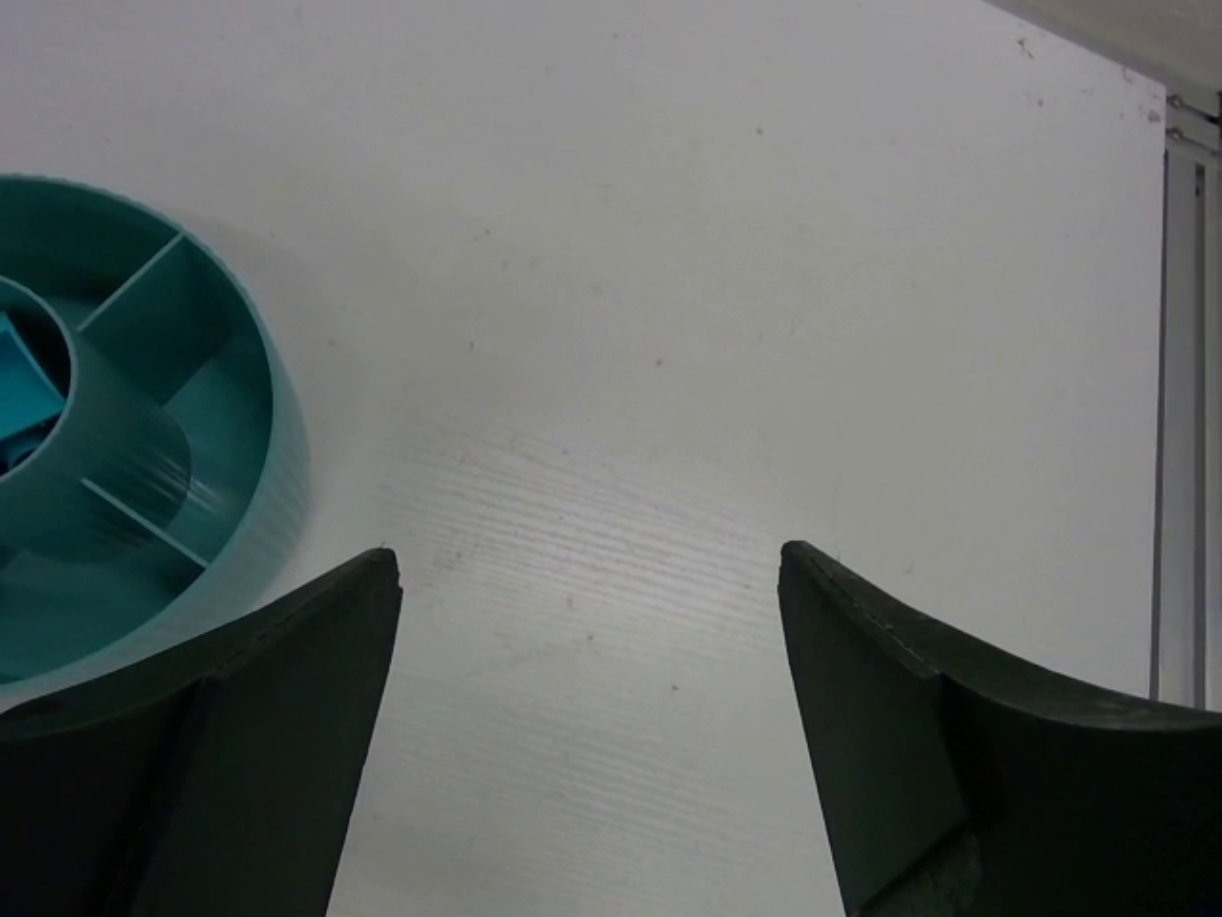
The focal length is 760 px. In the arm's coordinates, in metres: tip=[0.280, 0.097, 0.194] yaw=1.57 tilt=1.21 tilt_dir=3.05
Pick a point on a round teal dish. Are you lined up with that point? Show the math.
Round teal dish: at (149, 421)
Spot straight below the gripper: (512, 644)
Gap right in the image ≈ -0.124 m
Gap up in the image ≈ 0.061 m
Image right, in the arm's axes = (cos(yaw), sin(yaw)) = (cos(1.57), sin(1.57)) = (0.001, 1.000)
Image up, in the arm's axes = (-sin(yaw), cos(yaw)) = (-1.000, 0.001)
Move = gap right × image right + gap up × image up = -0.124 × (0.001, 1.000) + 0.061 × (-1.000, 0.001) = (-0.061, -0.124) m
Target = tip + move = (0.280, 0.097) + (-0.061, -0.124) = (0.219, -0.027) m
Distance to move = √((-0.061)² + (-0.124)²) = 0.138 m
Lined up (within 0.02 m)? 0.138 ≥ 0.02, so no
